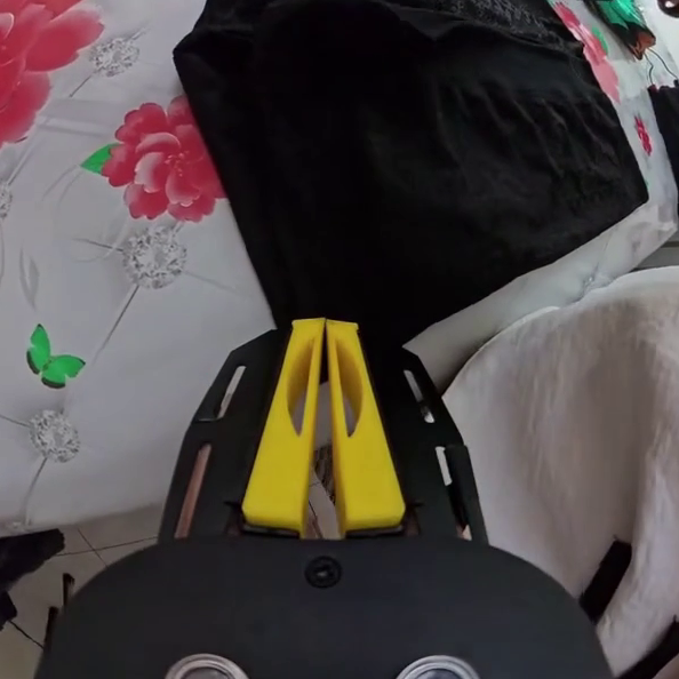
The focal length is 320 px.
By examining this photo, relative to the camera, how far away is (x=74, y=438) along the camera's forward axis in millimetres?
133

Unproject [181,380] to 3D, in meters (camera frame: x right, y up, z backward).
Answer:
(-0.080, -0.021, -0.151)

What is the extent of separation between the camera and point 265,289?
0.161 metres

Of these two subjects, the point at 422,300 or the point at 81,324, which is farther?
the point at 422,300

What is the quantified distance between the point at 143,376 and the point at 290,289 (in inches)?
3.50

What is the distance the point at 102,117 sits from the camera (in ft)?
0.386

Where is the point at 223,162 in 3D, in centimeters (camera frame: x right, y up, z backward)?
(-5.9, 9.0, -14.3)

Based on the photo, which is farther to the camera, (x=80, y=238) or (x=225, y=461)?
(x=80, y=238)

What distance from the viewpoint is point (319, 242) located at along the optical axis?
6.54 inches

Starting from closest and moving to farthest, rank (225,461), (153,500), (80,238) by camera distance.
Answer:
(225,461) → (80,238) → (153,500)

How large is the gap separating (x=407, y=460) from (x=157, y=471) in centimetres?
14.7

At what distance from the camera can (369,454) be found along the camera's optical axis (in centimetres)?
7.5

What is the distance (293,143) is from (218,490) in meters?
0.165

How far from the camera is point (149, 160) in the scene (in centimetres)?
13.2

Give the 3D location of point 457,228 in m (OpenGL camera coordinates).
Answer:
(0.076, 0.070, -0.190)

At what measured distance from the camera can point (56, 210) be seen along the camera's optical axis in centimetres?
11.9

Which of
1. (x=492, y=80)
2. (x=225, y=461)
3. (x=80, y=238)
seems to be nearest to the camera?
(x=225, y=461)

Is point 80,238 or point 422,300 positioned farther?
point 422,300

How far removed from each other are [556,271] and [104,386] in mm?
344

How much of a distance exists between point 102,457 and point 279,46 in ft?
0.835

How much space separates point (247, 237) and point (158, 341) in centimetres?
6.9

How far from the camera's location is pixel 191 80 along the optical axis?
0.125 metres

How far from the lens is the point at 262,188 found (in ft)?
0.498
